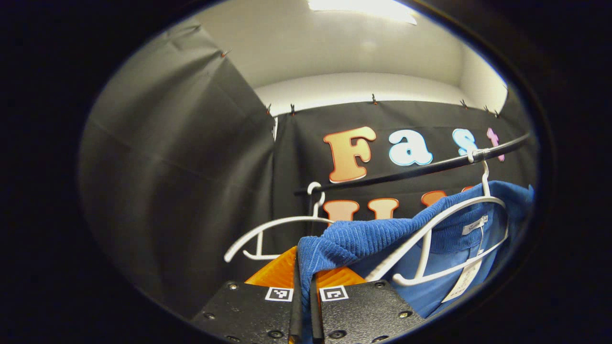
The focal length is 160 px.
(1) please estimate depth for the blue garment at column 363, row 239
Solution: 112 mm.
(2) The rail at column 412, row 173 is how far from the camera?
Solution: 201 mm.
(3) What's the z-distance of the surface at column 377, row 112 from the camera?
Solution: 765 mm.
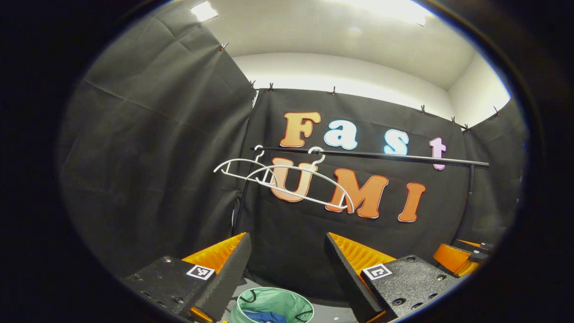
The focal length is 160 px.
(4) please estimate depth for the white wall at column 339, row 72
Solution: 1622 mm.
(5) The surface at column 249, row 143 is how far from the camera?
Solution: 1158 mm.
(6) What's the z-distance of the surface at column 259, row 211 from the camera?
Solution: 1021 mm.
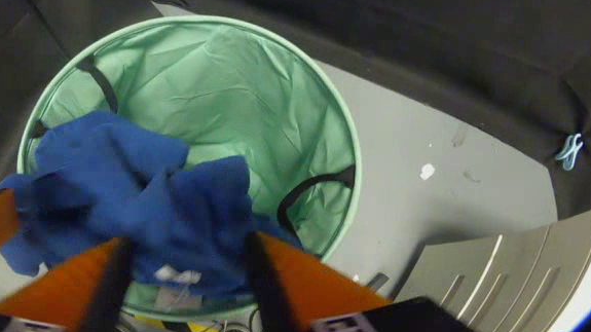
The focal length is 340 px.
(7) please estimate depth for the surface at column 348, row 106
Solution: 1019 mm.
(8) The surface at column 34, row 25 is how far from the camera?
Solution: 568 mm.
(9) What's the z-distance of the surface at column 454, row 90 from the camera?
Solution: 953 mm.
